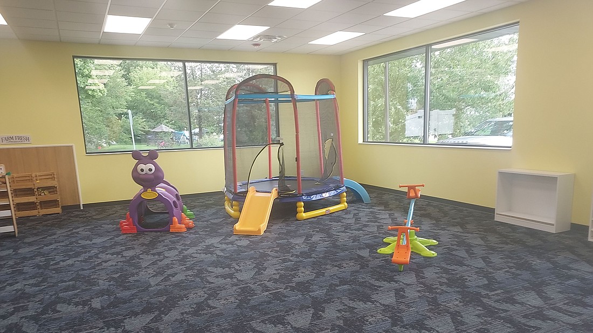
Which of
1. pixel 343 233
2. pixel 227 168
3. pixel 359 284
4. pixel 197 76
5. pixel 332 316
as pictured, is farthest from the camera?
pixel 197 76

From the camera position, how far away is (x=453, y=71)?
5.75m

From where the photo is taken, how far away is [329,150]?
239 inches

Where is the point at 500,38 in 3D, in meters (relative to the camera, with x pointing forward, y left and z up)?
(5.06, -2.87, 1.80)

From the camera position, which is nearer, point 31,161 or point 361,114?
point 31,161

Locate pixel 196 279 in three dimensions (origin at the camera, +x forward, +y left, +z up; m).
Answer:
(3.32, 0.92, -1.04)

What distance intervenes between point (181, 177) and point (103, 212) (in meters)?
1.49

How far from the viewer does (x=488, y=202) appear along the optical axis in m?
5.27

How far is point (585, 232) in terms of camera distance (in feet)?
13.8

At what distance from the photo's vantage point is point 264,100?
6027mm

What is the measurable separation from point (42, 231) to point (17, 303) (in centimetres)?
244

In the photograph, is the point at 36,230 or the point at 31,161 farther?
the point at 31,161

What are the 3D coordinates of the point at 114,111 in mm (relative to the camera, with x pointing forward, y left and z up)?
(6562, 3319, 1008)

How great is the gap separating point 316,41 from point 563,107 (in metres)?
3.98

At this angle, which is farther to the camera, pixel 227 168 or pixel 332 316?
pixel 227 168

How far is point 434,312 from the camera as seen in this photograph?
8.52 ft

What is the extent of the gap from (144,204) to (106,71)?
2.79m

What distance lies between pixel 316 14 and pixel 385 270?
343cm

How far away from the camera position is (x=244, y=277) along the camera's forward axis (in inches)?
130

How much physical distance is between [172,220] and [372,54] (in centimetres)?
495

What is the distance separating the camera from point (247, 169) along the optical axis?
245 inches

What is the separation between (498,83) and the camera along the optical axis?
5.11 meters

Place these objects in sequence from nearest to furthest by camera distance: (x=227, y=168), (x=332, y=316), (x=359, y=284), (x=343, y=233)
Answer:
(x=332, y=316), (x=359, y=284), (x=343, y=233), (x=227, y=168)
